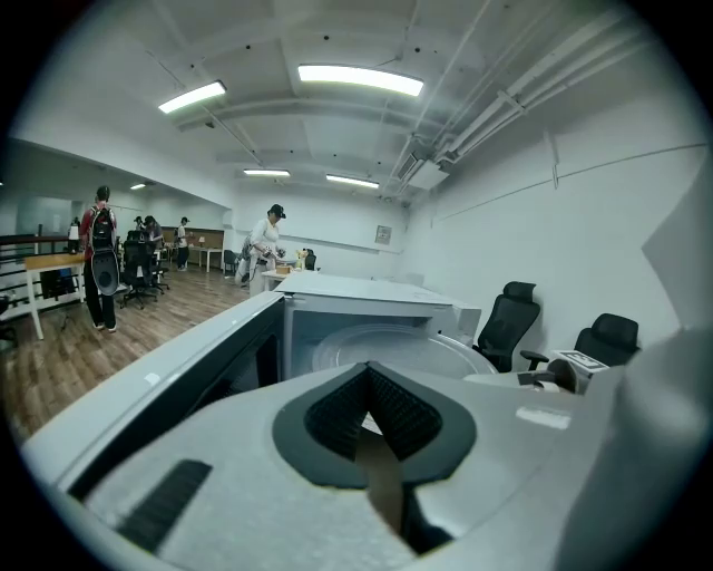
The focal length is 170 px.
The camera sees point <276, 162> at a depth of 3.6 m.
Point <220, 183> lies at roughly 3.3 m from the camera.
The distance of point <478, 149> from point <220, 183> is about 5.8 m.
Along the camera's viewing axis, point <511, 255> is 1.5 m out.
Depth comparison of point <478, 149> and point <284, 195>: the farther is point <284, 195>.
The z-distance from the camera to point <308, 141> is 2.9 m.
